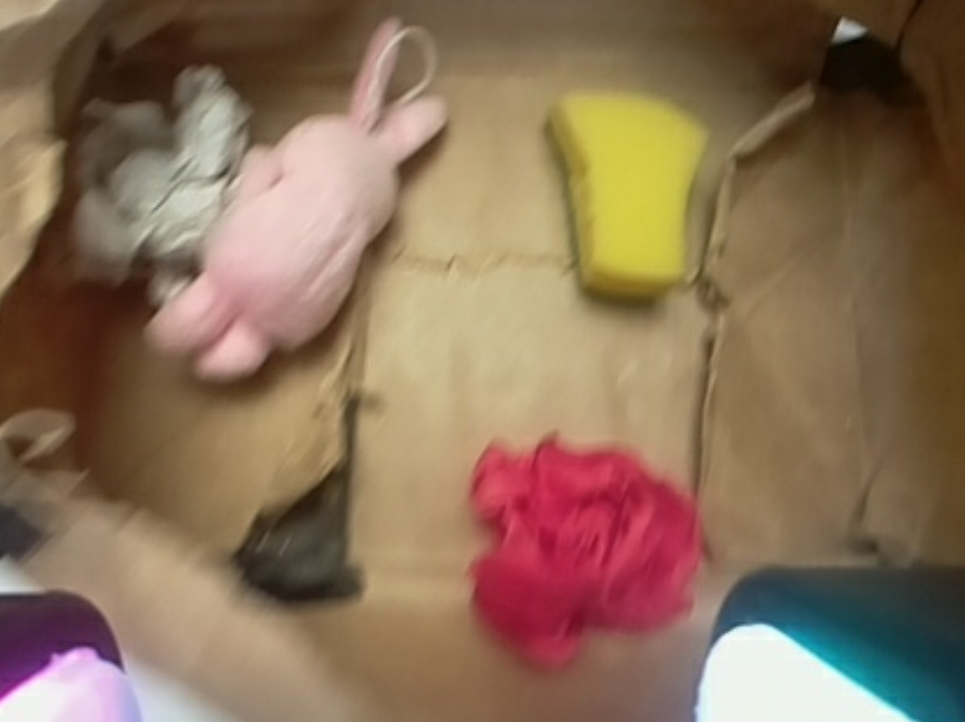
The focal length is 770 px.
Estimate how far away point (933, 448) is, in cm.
21.3
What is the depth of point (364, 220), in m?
0.209
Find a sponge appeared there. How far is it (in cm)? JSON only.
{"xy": [630, 150], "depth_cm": 21.4}
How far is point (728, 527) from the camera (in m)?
0.223
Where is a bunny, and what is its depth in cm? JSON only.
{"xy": [299, 222], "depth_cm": 19.7}
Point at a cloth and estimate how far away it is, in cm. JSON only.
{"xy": [600, 536], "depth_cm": 19.0}
